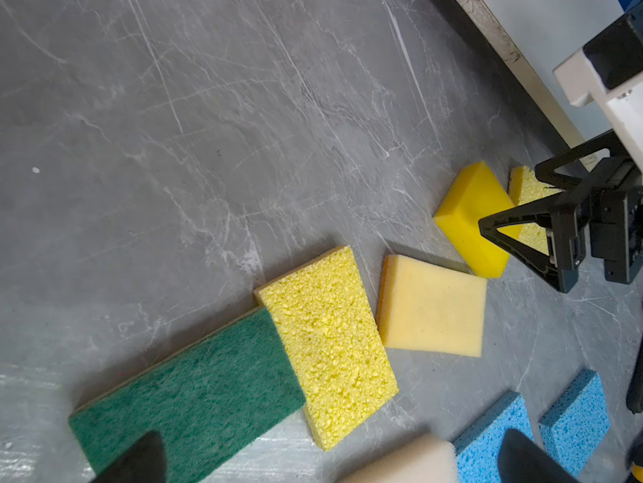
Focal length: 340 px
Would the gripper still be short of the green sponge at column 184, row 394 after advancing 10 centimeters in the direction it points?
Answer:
no
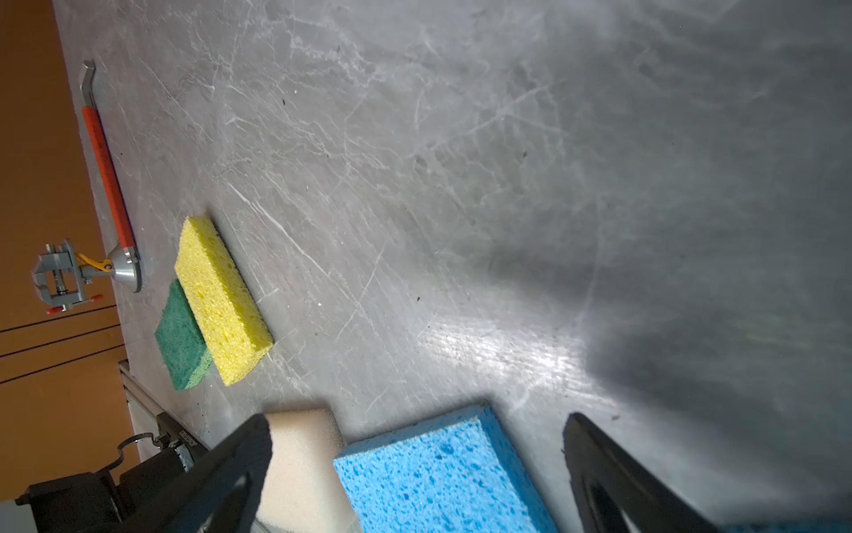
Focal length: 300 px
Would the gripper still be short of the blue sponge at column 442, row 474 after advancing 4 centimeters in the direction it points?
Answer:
no
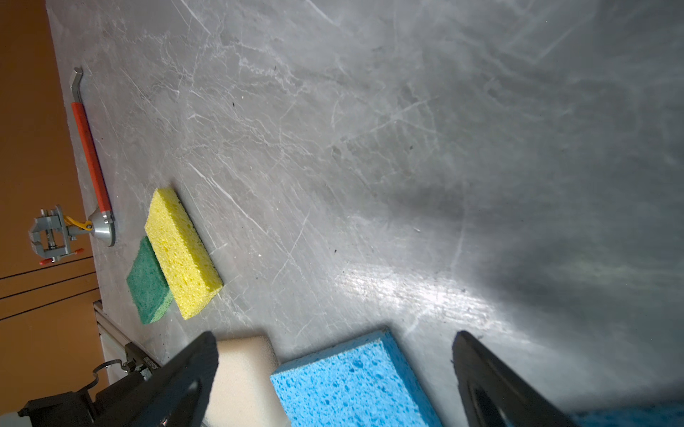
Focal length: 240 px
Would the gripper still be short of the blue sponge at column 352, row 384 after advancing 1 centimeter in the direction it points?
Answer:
yes
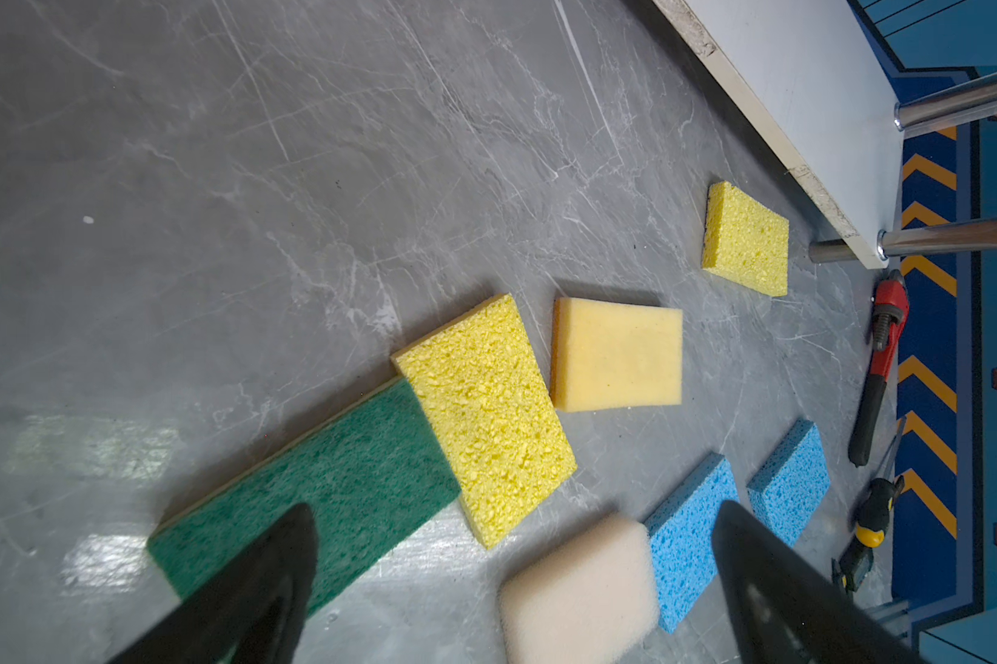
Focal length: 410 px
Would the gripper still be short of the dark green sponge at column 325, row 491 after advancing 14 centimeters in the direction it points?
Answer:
no
